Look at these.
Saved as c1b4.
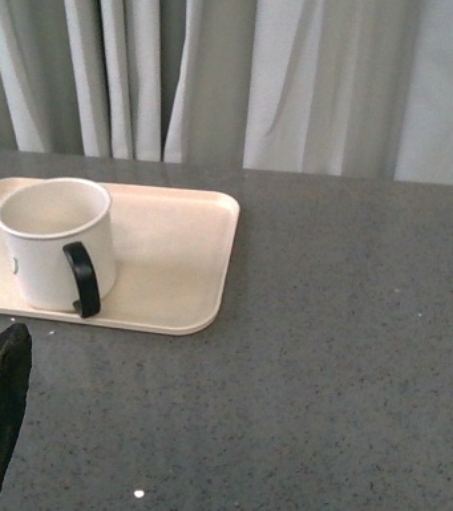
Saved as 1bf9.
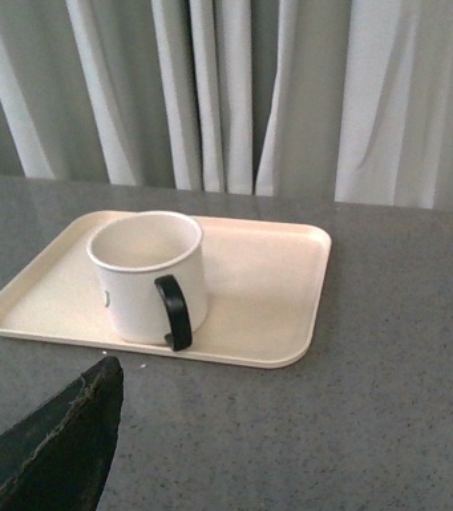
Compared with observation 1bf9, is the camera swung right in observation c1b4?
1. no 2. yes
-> 2.
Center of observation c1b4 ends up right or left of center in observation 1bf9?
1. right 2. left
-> 1.
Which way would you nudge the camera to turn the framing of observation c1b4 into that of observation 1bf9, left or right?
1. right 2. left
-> 2.
